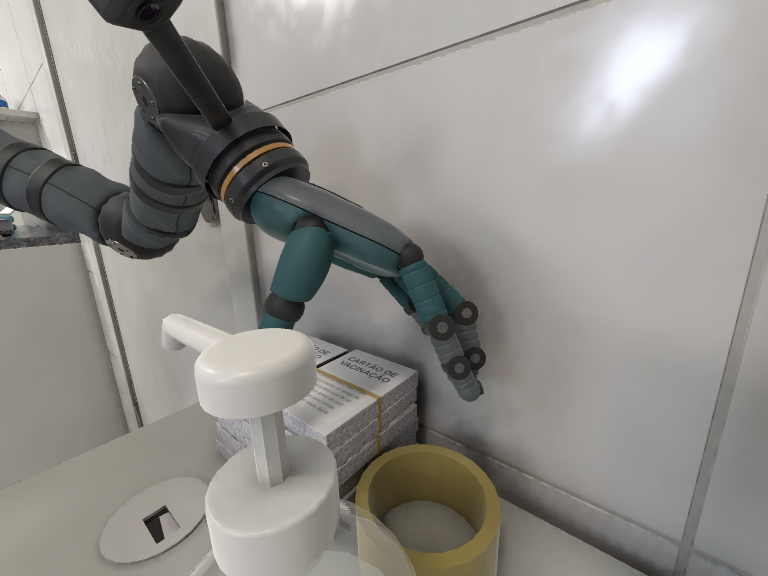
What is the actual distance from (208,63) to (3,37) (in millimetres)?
1878

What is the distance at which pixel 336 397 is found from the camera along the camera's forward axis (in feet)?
0.840

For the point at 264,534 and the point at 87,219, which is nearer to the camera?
the point at 264,534

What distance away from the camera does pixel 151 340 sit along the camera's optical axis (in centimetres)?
87.3

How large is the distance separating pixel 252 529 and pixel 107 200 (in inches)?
18.12

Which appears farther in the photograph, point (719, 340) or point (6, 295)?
point (6, 295)

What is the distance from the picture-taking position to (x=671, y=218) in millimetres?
178

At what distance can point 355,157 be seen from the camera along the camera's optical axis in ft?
1.001

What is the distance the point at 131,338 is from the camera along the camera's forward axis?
1007 millimetres

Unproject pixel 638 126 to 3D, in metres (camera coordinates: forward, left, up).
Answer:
(0.178, -0.135, 0.086)

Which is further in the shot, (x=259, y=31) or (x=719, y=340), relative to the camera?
(x=259, y=31)

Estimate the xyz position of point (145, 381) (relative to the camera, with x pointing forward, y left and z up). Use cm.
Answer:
(101.1, 71.8, -28.1)

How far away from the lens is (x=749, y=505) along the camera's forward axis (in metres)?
0.182

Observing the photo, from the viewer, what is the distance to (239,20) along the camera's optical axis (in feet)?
1.204

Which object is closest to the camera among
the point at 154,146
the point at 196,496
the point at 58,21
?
the point at 154,146

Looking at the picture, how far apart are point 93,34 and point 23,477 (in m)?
1.387

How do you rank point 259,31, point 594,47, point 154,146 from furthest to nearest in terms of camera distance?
point 259,31 → point 154,146 → point 594,47

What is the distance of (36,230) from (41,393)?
744 millimetres

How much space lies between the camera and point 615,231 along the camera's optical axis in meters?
0.194

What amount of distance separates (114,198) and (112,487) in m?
0.296

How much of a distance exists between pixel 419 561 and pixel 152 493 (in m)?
0.234

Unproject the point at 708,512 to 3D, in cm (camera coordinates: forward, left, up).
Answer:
(19.5, -18.8, -13.0)

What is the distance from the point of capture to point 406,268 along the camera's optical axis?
19.4cm
